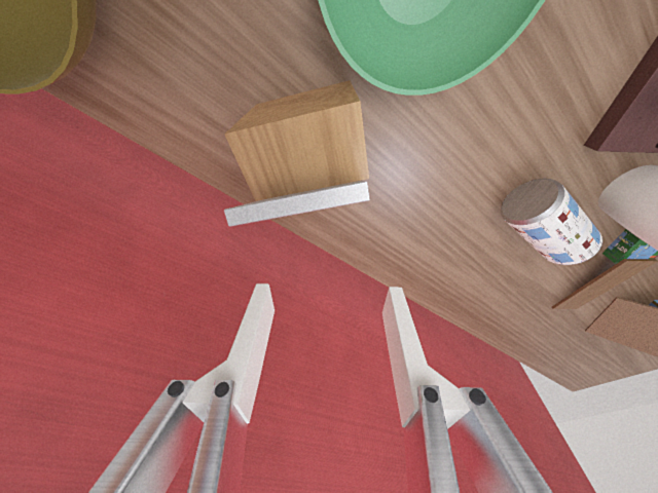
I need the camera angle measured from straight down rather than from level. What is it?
40°

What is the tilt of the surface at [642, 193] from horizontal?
87°

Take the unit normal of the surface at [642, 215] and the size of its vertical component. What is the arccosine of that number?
88°

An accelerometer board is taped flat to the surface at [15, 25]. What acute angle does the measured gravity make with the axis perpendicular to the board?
38°

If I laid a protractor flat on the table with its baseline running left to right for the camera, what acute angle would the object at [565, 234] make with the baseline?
37°

